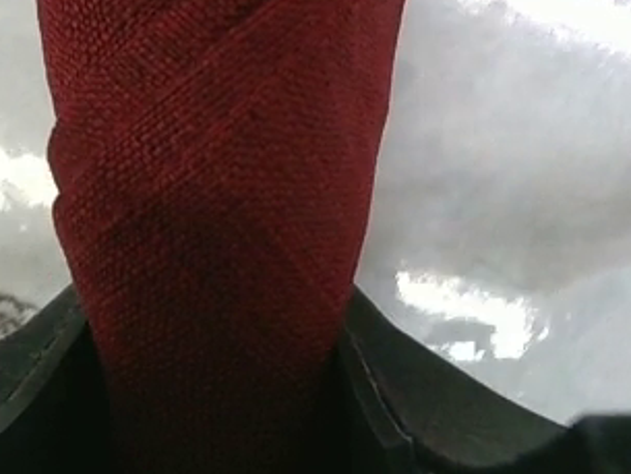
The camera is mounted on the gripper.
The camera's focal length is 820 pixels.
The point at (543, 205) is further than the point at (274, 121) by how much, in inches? approx. 2.2 inches
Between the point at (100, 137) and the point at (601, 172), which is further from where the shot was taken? the point at (601, 172)
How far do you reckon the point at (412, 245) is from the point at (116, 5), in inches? approx. 3.1 inches
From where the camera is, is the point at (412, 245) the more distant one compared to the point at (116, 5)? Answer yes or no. yes
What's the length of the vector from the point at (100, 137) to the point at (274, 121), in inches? approx. 0.8 inches
